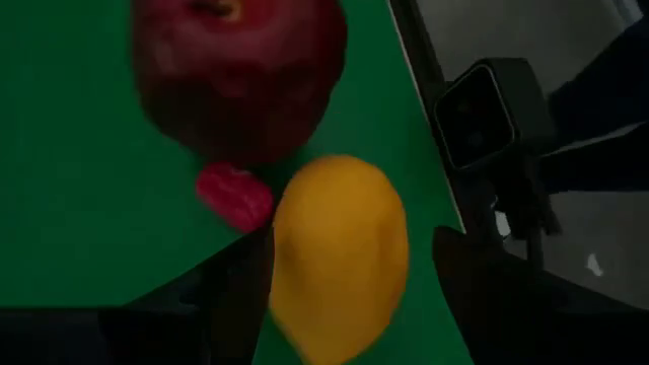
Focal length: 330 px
In the left-right direction, how far is the yellow lemon at (339, 223) from the fingers? Measure in centimetres.
left by 0.6 cm
Can you tell how far the yellow lemon at (339, 223) is from the camera? Measure in centimetres.
11.1 cm
